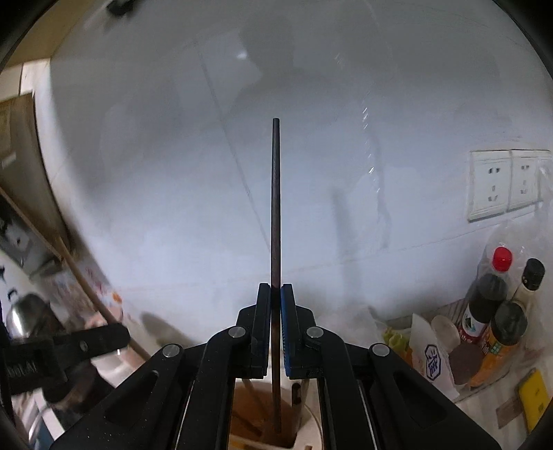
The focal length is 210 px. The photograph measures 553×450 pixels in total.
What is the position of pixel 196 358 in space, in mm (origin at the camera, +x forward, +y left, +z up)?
(66, 30, -46)

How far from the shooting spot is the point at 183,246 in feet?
0.89

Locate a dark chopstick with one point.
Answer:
(275, 207)

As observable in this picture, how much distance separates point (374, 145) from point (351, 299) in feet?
0.66

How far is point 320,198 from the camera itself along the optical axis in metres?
0.21

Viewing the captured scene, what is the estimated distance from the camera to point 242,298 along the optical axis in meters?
0.30

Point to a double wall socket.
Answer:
(508, 183)

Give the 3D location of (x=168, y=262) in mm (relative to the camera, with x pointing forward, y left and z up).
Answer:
(292, 162, -43)

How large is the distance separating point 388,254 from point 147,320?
492mm

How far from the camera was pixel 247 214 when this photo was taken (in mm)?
236

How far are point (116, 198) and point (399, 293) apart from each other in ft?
1.43

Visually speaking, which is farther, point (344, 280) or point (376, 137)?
point (344, 280)

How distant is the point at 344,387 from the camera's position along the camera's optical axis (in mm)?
48

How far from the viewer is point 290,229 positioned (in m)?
0.24

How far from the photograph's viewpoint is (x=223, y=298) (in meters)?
0.31

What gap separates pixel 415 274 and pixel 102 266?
56.8 cm

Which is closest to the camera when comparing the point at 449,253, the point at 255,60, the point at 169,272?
the point at 255,60

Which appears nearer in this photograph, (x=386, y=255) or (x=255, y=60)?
(x=255, y=60)

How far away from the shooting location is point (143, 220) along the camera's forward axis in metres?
0.26
